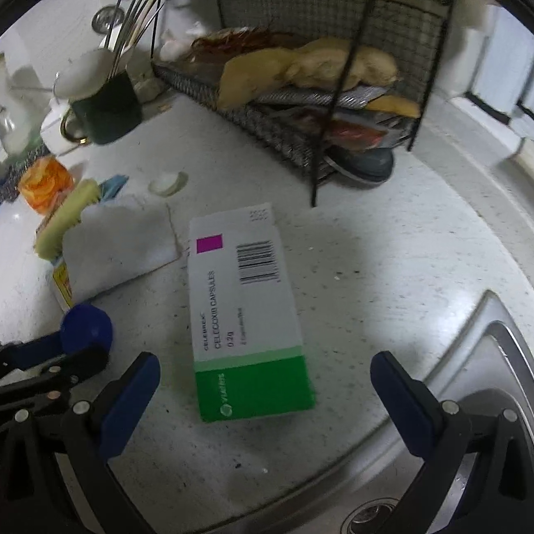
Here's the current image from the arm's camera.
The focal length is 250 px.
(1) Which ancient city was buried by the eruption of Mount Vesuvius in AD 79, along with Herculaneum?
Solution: Pompeii
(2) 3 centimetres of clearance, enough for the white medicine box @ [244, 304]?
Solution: no
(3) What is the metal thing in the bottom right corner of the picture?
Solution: It is a stainless steel sink with a drain.
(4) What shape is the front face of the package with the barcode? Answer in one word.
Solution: Rectangular
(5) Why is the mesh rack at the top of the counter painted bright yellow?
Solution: The mesh rack isn't yellow; it is black.
